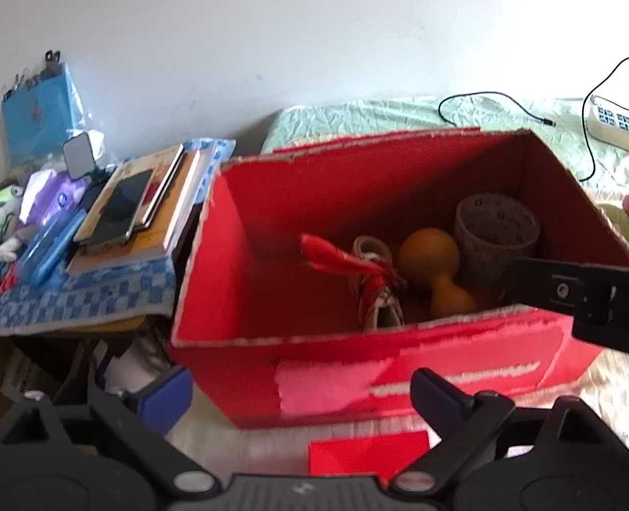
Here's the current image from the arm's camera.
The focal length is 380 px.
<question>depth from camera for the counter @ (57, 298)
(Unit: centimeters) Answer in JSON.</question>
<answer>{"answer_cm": 44.4}</answer>
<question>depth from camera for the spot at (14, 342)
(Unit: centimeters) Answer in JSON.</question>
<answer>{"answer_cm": 68.4}</answer>
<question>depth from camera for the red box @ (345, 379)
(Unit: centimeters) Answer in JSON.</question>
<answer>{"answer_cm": 20.6}</answer>
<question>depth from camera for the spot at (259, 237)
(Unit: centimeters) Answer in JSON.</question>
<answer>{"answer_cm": 37.7}</answer>
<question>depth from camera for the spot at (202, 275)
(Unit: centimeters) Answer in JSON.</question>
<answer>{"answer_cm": 24.4}</answer>
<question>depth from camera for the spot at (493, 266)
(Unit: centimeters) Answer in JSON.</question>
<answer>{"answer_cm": 30.2}</answer>
